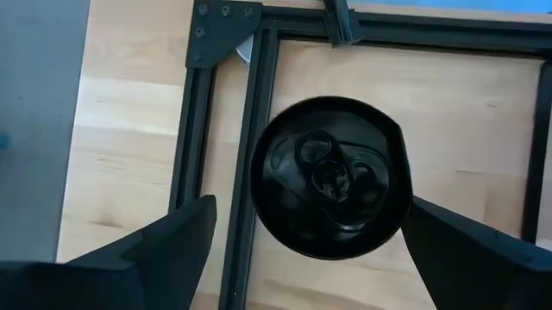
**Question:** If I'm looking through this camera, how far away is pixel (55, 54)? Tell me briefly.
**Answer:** Measured from the camera, pixel (55, 54) is 39.0 in away.

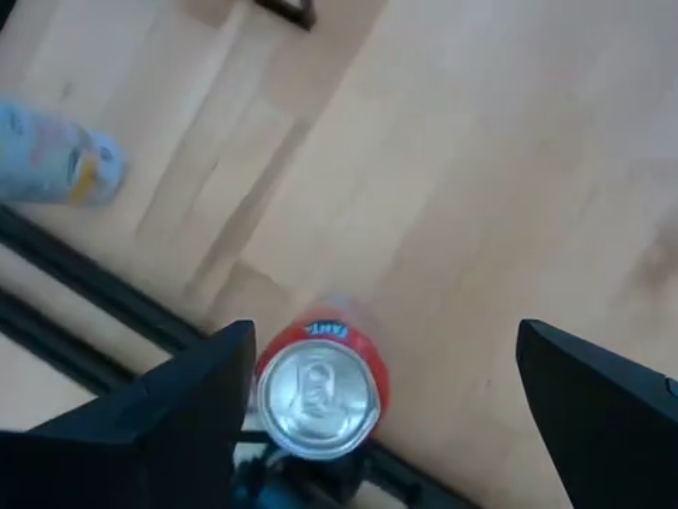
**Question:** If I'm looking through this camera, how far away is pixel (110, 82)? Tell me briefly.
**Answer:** Measured from the camera, pixel (110, 82) is 13.1 in away.

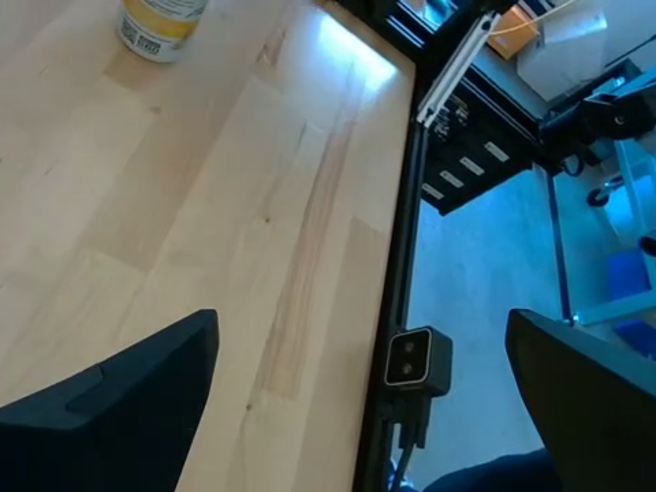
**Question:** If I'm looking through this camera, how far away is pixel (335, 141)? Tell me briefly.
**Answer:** Measured from the camera, pixel (335, 141) is 17.6 in away.

